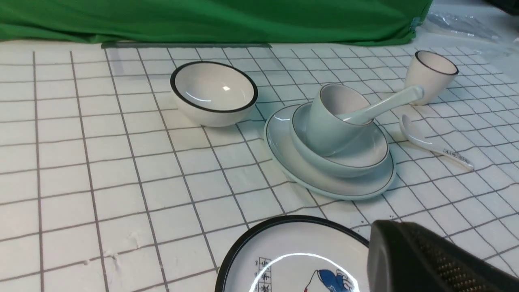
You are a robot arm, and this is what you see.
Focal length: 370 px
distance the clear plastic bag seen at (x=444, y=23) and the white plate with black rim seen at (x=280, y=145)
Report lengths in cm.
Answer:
79.7 cm
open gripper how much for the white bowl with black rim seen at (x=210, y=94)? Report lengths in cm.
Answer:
10.8 cm
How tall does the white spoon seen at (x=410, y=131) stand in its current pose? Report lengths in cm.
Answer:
2.0 cm
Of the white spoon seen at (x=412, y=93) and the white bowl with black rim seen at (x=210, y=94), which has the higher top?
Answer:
The white spoon
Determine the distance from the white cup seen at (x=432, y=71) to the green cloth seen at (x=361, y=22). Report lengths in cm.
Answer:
23.3 cm
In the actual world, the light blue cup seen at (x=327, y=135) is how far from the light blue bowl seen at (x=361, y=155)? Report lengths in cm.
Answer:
6.8 cm
